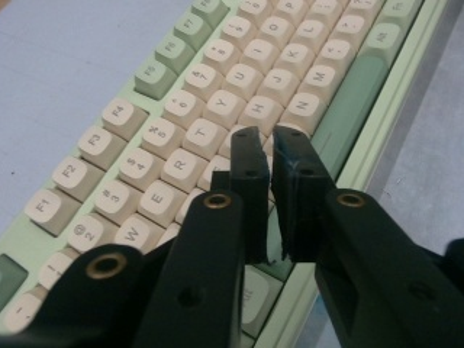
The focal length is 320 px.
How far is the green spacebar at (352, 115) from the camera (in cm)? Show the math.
True size ≈ 1.7 cm
Edges: (331, 104), (364, 121)
Size in the image = √((364 - 331)² + (121 - 104)²) = 37 px
Depth = focal length × true size / size in the image = 320 × 1.7 / 37 = 14.7 cm
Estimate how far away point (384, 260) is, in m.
0.059
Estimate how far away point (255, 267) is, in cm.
12.4
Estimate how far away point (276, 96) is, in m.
0.157
